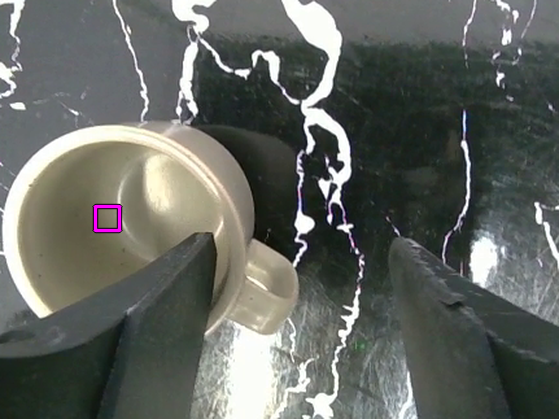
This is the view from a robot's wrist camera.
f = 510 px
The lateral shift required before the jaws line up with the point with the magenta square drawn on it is 67 mm left.
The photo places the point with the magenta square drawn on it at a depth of 172 mm.
